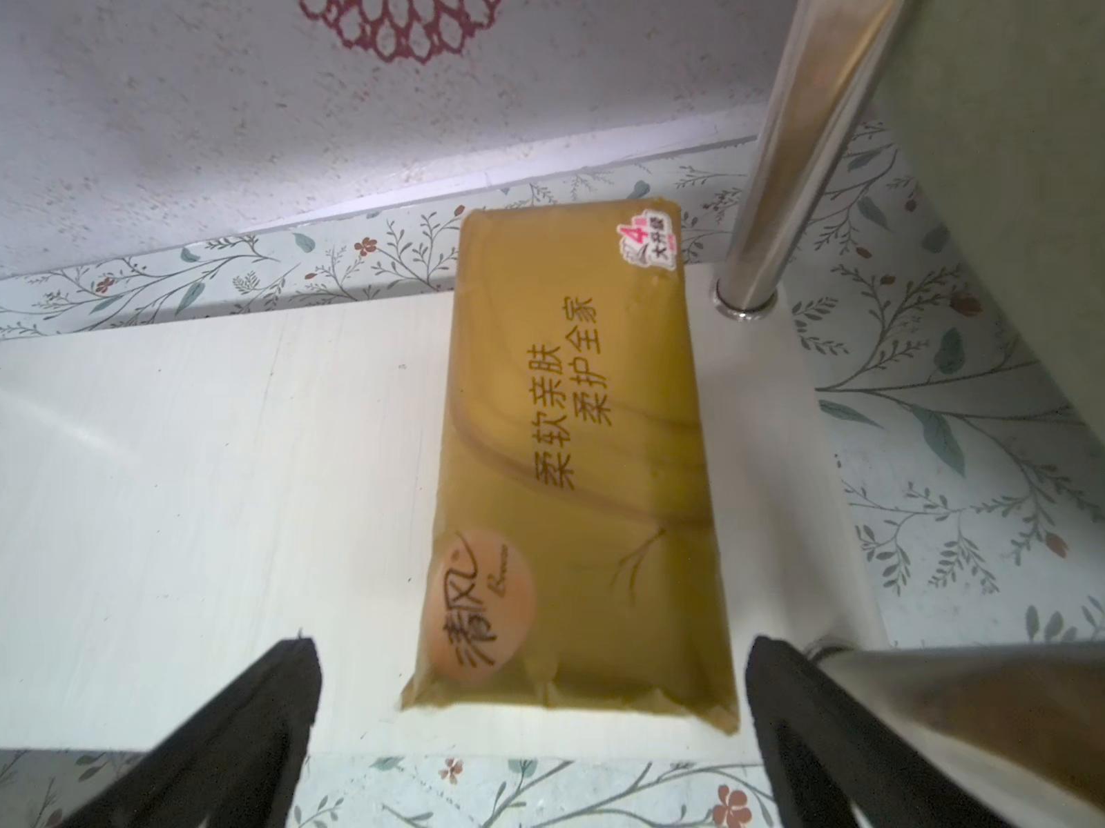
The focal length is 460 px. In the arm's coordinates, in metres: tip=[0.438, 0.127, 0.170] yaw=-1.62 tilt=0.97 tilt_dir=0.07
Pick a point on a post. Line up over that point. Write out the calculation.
Post: at (838, 38)
Spot straight below the gripper: (541, 671)
Offset right in the picture ≈ 0.089 m
Offset up in the picture ≈ 0.145 m
Picture right, in the arm's axes = (cos(yaw), sin(yaw)) = (cos(-1.62), sin(-1.62)) = (-0.049, -0.999)
Picture up, in the arm's axes = (-sin(yaw), cos(yaw)) = (0.999, -0.049)
Move = offset right × picture right + offset up × picture up = 0.089 × (-0.049, -0.999) + 0.145 × (0.999, -0.049) = (0.140, -0.096) m
New position = tip + move = (0.438, 0.127) + (0.140, -0.096) = (0.578, 0.031) m
Length of the move = √(0.140² + (-0.096)²) = 0.170 m
Already lined up (within 0.02 m)? 0.170 ≥ 0.02, so no
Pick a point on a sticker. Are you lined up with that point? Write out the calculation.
Sticker: at (645, 237)
Spot straight below the gripper: (541, 671)
Offset right in the picture ≈ 0.035 m
Offset up in the picture ≈ 0.121 m
Picture right, in the arm's axes = (cos(yaw), sin(yaw)) = (cos(-1.62), sin(-1.62)) = (-0.049, -0.999)
Picture up, in the arm's axes = (-sin(yaw), cos(yaw)) = (0.999, -0.049)
Move = offset right × picture right + offset up × picture up = 0.035 × (-0.049, -0.999) + 0.121 × (0.999, -0.049) = (0.119, -0.041) m
New position = tip + move = (0.438, 0.127) + (0.119, -0.041) = (0.557, 0.086) m
Length of the move = √(0.119² + (-0.041)²) = 0.126 m
Lined up (within 0.02 m)? 0.126 ≥ 0.02, so no
